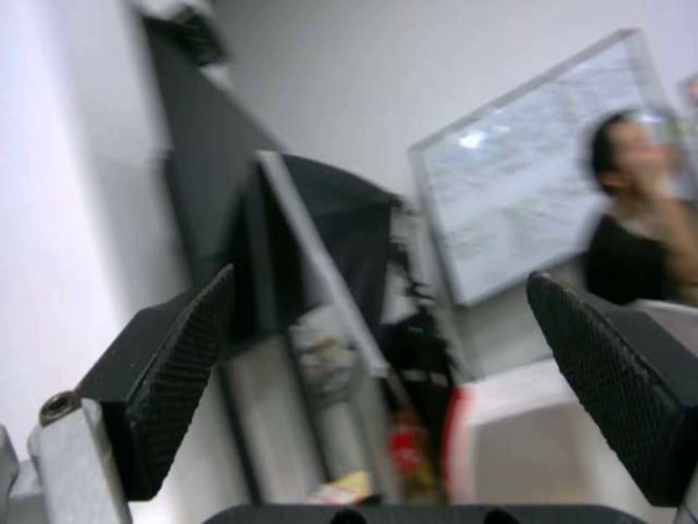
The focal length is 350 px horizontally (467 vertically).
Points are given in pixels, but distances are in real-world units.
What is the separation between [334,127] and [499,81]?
1.172 m

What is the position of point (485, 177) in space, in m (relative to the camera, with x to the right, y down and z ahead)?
(0.884, -0.434, 2.325)

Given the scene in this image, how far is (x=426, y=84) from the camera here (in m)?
2.506

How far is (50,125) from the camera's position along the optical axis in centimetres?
78.5

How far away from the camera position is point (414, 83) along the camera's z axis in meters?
2.525

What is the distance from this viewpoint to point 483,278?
7.649 ft

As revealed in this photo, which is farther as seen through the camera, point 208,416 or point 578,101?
point 578,101

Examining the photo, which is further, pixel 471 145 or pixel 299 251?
pixel 471 145

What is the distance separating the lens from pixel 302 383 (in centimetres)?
115.9

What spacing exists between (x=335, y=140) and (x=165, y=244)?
6.283 feet

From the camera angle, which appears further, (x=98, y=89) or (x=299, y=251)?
(x=299, y=251)

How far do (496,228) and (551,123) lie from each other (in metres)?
0.604

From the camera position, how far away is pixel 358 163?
259.1 cm

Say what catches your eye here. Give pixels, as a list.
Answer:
- takeout bag [523, 429]

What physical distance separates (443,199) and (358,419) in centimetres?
126.6

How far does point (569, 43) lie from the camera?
7.564 feet

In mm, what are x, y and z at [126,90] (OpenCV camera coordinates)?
(-575, -333, 885)

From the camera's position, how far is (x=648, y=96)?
212.9 centimetres
